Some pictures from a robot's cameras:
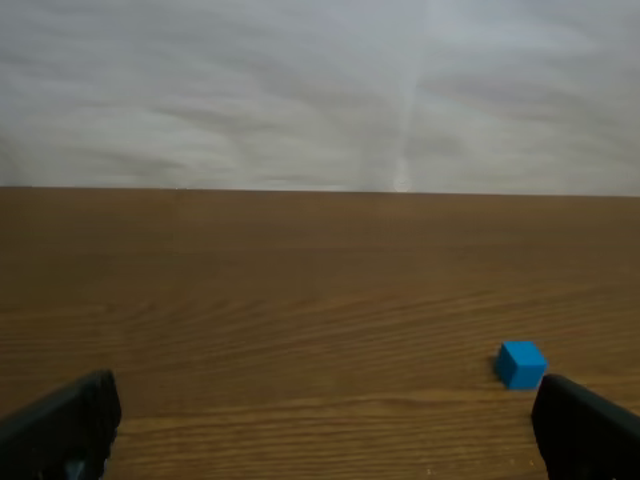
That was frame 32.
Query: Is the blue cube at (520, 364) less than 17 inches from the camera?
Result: Yes
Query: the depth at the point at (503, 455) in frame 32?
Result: ~11.3 inches
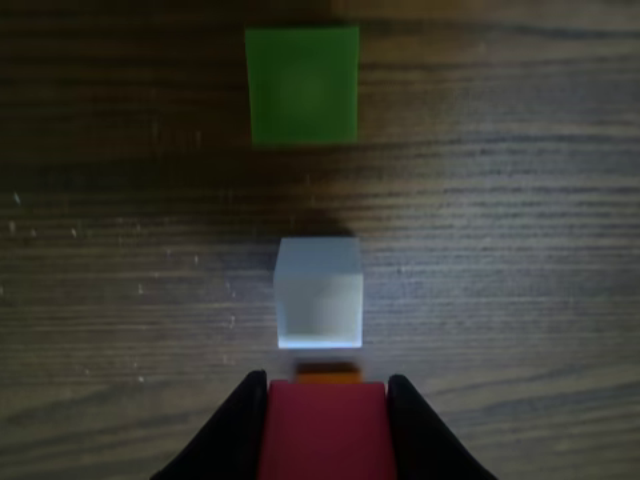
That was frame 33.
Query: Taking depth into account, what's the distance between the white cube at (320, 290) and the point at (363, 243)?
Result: ~1.1 inches
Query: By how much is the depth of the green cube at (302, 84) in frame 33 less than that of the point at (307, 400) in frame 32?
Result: 8.3 inches
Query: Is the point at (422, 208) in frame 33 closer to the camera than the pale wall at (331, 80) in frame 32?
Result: Yes
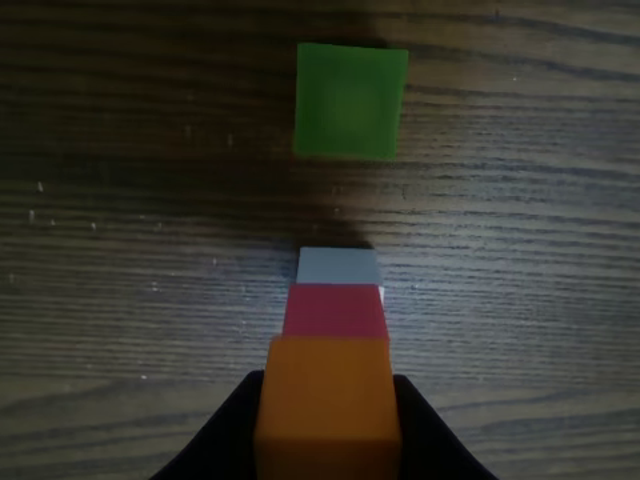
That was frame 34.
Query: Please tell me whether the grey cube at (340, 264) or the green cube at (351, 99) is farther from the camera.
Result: The grey cube
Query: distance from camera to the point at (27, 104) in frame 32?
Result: ~20.6 inches
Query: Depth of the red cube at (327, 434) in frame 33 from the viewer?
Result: ~3.0 inches
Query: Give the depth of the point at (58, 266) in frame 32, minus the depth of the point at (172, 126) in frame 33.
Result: 11.6 inches
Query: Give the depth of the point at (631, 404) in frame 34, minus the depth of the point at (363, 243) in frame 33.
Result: 1.1 inches
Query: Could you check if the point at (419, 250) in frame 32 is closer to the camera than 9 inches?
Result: No
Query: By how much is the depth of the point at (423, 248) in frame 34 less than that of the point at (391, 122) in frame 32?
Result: 18.8 inches
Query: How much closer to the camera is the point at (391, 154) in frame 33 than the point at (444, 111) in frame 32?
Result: 19.5 inches
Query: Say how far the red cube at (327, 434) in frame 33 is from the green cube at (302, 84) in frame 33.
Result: ~3.0 inches
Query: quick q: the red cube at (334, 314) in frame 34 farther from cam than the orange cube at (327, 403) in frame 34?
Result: Yes
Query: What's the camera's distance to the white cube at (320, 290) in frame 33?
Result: ~4.9 inches
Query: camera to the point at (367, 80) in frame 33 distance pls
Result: ~4.9 inches
